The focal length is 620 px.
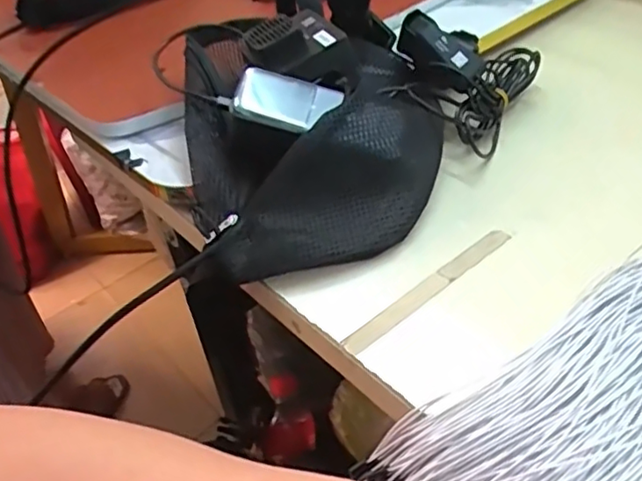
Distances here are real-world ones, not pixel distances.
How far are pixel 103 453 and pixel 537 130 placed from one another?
1.433 feet

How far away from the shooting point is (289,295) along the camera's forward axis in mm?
408

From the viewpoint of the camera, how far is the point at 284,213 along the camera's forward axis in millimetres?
417

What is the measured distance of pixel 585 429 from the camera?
11.82 inches

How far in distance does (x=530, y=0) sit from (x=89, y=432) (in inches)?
23.70

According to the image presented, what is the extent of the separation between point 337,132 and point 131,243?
1221 millimetres

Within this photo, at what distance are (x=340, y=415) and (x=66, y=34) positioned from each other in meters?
0.49

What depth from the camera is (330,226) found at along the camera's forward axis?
42.2cm

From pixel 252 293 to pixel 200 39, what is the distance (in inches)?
9.28

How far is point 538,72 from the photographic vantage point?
56.3 cm

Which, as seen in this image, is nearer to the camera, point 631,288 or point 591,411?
point 591,411

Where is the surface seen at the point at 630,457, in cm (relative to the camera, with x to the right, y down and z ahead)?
(14.5, 10.2, 29.2)

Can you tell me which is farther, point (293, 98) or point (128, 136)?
point (128, 136)

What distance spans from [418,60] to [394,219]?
164mm

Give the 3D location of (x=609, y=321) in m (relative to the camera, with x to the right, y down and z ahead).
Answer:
(0.162, 0.046, 0.349)

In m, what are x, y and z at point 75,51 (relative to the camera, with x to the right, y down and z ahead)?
(-0.231, -0.179, 0.587)

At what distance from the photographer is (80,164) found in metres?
1.33

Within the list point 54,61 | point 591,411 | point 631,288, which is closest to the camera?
point 591,411

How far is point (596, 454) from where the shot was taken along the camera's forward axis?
0.29 m

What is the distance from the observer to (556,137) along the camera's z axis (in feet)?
1.76

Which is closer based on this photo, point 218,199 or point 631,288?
point 631,288

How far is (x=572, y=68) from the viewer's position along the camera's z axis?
58.0cm

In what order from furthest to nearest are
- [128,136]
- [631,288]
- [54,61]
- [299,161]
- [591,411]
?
[54,61]
[128,136]
[299,161]
[631,288]
[591,411]
